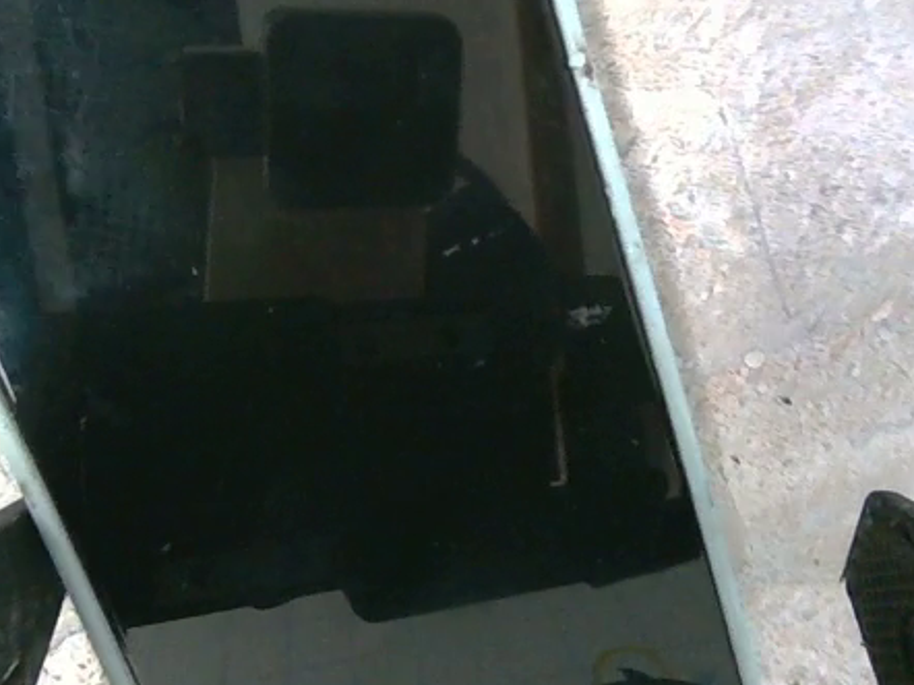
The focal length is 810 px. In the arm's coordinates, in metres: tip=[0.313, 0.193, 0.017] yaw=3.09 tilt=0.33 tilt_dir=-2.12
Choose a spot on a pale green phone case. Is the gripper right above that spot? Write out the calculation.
Pale green phone case: pixel (640, 299)
Where the gripper would land: (443, 496)
Gap right in the image ≈ 0.026 m
Gap up in the image ≈ 0.025 m
Image right, in the arm's axes = (cos(yaw), sin(yaw)) = (cos(3.09), sin(3.09)) = (-0.999, 0.052)
Image up, in the arm's axes = (-sin(yaw), cos(yaw)) = (-0.052, -0.999)
Move = gap right * image right + gap up * image up = 0.026 * (-0.999, 0.052) + 0.025 * (-0.052, -0.999) = (-0.027, -0.024) m
Goal = tip + move = (0.313, 0.193) + (-0.027, -0.024) = (0.286, 0.169) m
Distance to move = sqrt((-0.027)^2 + (-0.024)^2) = 0.036 m
Lined up (within 0.02 m)? 0.036 >= 0.02, so no
